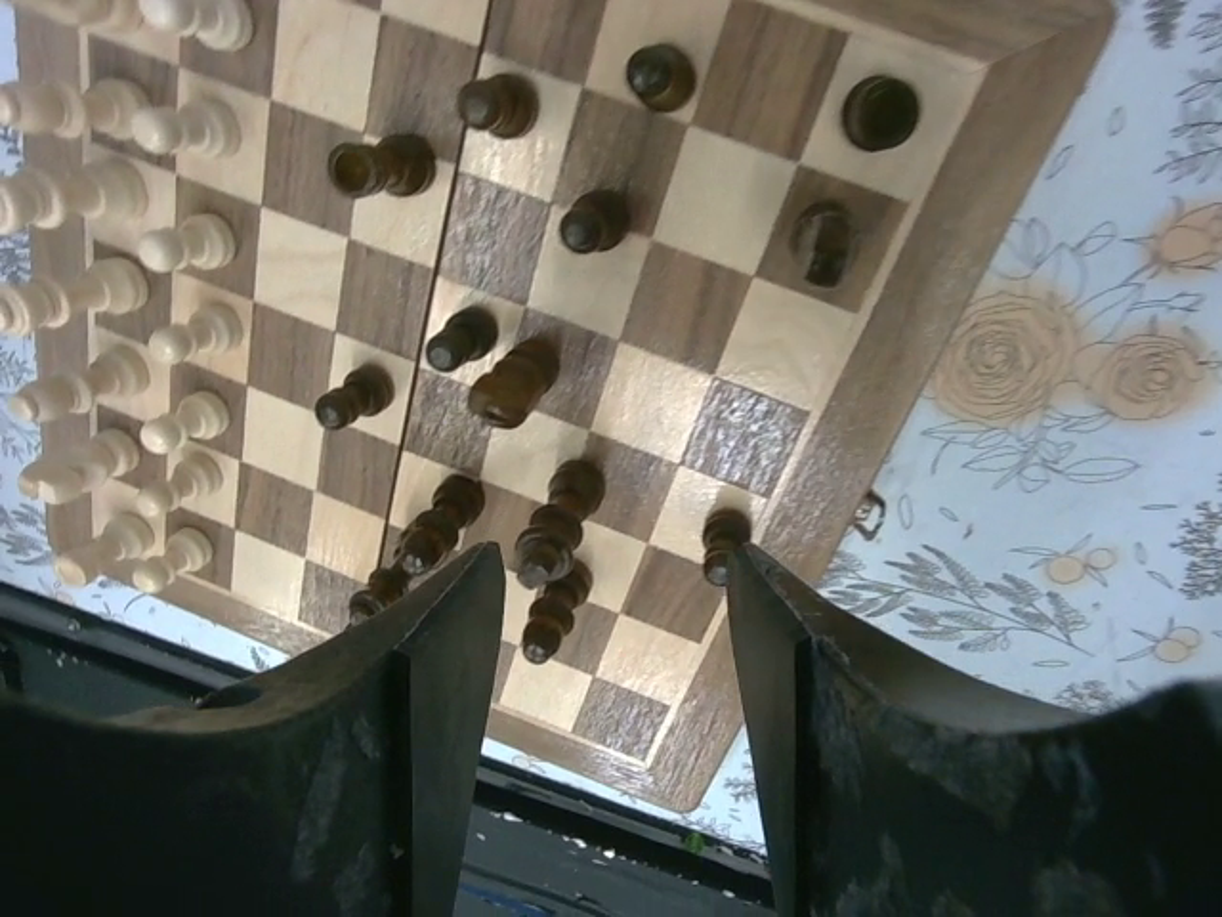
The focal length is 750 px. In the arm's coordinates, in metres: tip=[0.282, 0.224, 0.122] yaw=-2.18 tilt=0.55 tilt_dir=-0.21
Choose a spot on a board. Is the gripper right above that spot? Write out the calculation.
Board: pixel (722, 383)
Where the gripper would land: (679, 430)
Gap right in the picture ≈ 0.012 m
Gap up in the picture ≈ 0.016 m
Picture right, in the arm's axes = (cos(yaw), sin(yaw)) = (cos(-2.18), sin(-2.18)) = (-0.572, -0.820)
Picture up, in the arm's axes = (-sin(yaw), cos(yaw)) = (0.820, -0.572)
Move = gap right · picture right + gap up · picture up = 0.012 · (-0.572, -0.820) + 0.016 · (0.820, -0.572) = (0.006, -0.019) m
New position = tip + move = (0.282, 0.224) + (0.006, -0.019) = (0.288, 0.205) m
Length of the move = √(0.006² + (-0.019)²) = 0.01992 m
Lined up (within 0.02 m)? 0.01992 < 0.02, so yes
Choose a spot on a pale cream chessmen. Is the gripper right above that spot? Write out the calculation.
Pale cream chessmen: pixel (48, 400)
Where the gripper would land: (679, 430)
Gap right in the picture ≈ -0.191 m
Gap up in the picture ≈ 0.010 m
Picture right, in the arm's axes = (cos(yaw), sin(yaw)) = (cos(-2.18), sin(-2.18)) = (-0.572, -0.820)
Picture up, in the arm's axes = (-sin(yaw), cos(yaw)) = (0.820, -0.572)
Move = gap right · picture right + gap up · picture up = -0.191 · (-0.572, -0.820) + 0.010 · (0.820, -0.572) = (0.117, 0.151) m
New position = tip + move = (0.282, 0.224) + (0.117, 0.151) = (0.399, 0.375) m
Length of the move = √(0.117² + 0.151²) = 0.191 m
Lined up (within 0.02 m)? 0.191 ≥ 0.02, so no
